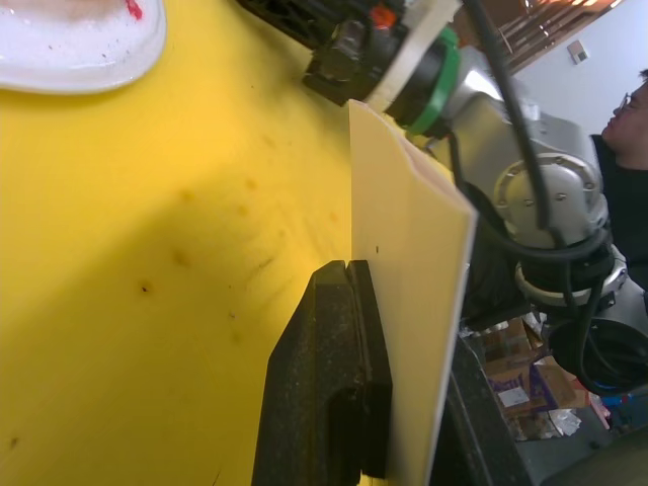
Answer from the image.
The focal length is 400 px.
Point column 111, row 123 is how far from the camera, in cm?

Roughly 12.5 centimetres

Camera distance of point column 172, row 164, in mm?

Roughly 135 millimetres

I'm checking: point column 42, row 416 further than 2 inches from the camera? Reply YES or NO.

YES

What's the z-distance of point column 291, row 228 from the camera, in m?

Roughly 0.168 metres

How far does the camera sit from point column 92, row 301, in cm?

Roughly 9.6 centimetres

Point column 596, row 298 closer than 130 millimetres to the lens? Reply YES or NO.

NO

